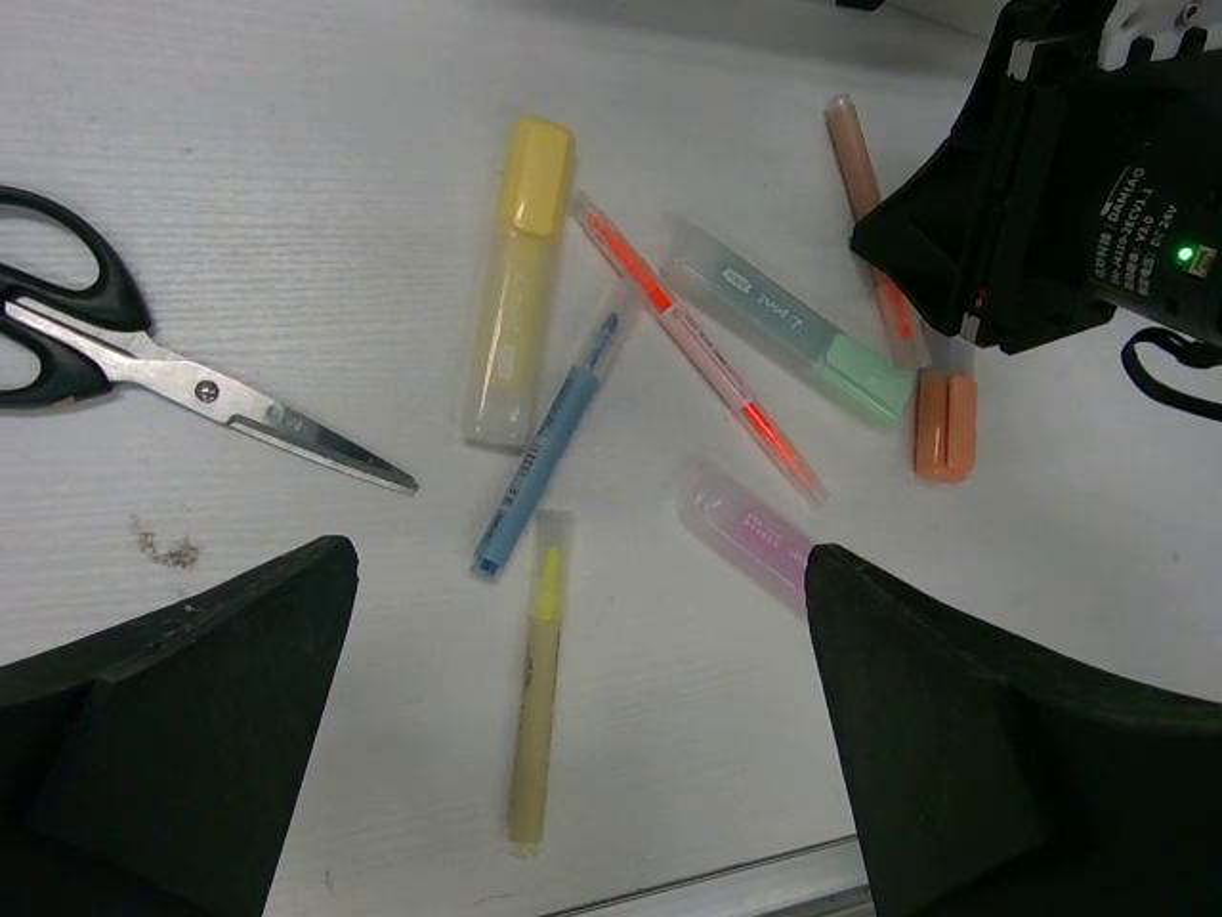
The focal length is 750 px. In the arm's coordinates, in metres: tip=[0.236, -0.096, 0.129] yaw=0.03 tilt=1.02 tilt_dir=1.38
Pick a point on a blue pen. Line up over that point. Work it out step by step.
Blue pen: pixel (617, 319)
Spot straight below the gripper: (476, 549)
Offset right in the picture ≈ 0.050 m
Offset up in the picture ≈ 0.086 m
Picture right, in the arm's axes = (cos(yaw), sin(yaw)) = (cos(0.03), sin(0.03)) = (1.000, 0.030)
Picture up, in the arm's axes = (-sin(yaw), cos(yaw)) = (-0.030, 1.000)
Move = offset right * picture right + offset up * picture up = 0.050 * (1.000, 0.030) + 0.086 * (-0.030, 1.000) = (0.047, 0.087) m
Target = tip + move = (0.236, -0.096) + (0.047, 0.087) = (0.283, -0.009) m
Length of the move = sqrt(0.047^2 + 0.087^2) = 0.099 m
Lined up before the move (within 0.02 m)? 0.099 >= 0.02, so no
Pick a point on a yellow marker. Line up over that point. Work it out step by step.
Yellow marker: pixel (516, 310)
Spot straight below the gripper: (476, 549)
Offset right in the picture ≈ 0.009 m
Offset up in the picture ≈ 0.083 m
Picture right, in the arm's axes = (cos(yaw), sin(yaw)) = (cos(0.03), sin(0.03)) = (1.000, 0.030)
Picture up, in the arm's axes = (-sin(yaw), cos(yaw)) = (-0.030, 1.000)
Move = offset right * picture right + offset up * picture up = 0.009 * (1.000, 0.030) + 0.083 * (-0.030, 1.000) = (0.007, 0.083) m
Target = tip + move = (0.236, -0.096) + (0.007, 0.083) = (0.243, -0.013) m
Length of the move = sqrt(0.007^2 + 0.083^2) = 0.083 m
Lined up before the move (within 0.02 m)? 0.083 >= 0.02, so no
